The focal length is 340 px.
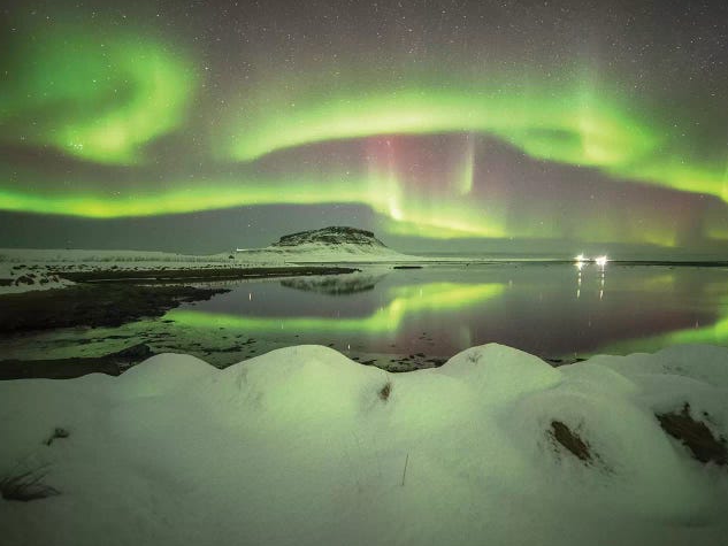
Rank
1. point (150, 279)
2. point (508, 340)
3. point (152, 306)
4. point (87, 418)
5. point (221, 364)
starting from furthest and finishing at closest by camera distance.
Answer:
1. point (150, 279)
2. point (152, 306)
3. point (508, 340)
4. point (221, 364)
5. point (87, 418)

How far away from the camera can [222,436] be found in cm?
415

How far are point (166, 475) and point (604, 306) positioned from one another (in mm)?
32214

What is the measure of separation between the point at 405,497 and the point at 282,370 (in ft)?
8.09

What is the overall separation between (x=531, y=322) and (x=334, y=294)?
71.9 feet

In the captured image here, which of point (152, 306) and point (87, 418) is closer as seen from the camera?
point (87, 418)

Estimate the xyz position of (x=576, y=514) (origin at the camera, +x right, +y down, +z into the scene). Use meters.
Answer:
(2.05, 2.33, 3.11)

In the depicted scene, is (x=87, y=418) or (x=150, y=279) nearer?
(x=87, y=418)

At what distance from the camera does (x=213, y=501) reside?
3255 millimetres

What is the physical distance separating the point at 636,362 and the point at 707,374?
1.06 meters

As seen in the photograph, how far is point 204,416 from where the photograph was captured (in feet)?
14.8

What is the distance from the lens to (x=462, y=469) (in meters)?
3.58

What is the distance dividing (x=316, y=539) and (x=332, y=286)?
148 feet

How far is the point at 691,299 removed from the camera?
3183 centimetres

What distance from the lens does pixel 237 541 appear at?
2.87 meters

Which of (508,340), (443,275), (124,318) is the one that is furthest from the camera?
(443,275)

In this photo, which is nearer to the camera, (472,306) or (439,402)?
(439,402)

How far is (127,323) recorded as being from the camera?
1900 centimetres

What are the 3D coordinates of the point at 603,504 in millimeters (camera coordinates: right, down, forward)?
(2390, 2312, 3210)

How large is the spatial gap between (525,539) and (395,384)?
93.2 inches

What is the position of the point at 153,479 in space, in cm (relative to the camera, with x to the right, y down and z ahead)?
(-203, 202, 343)

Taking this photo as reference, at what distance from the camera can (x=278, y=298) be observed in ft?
108

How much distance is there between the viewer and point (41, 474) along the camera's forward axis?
3.10m
